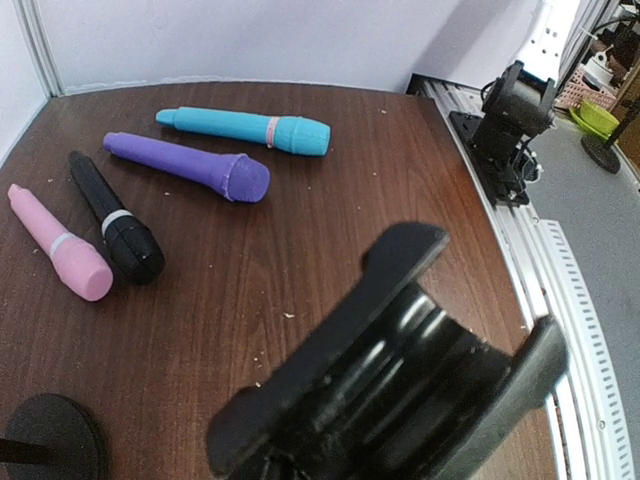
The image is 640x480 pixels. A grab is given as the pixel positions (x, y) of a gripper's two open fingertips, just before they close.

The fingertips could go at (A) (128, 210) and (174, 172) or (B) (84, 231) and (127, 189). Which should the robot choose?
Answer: B

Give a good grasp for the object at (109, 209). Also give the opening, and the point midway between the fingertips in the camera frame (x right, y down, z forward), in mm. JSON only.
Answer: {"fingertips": [[86, 222], [125, 194]], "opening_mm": 54, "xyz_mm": [-244, -46, 312]}

